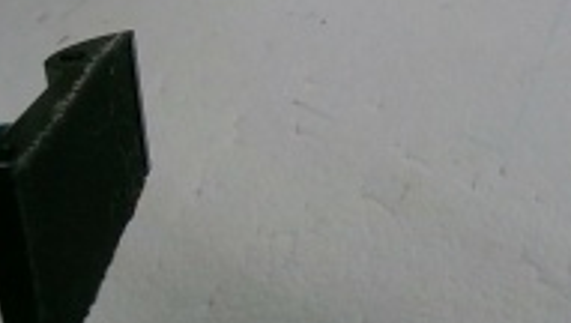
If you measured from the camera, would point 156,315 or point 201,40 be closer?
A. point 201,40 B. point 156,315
B. point 156,315
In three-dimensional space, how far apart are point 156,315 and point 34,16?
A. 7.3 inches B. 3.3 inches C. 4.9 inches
C. 4.9 inches
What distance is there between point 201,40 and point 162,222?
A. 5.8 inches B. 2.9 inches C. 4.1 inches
B. 2.9 inches
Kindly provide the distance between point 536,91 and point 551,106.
0.3 inches.
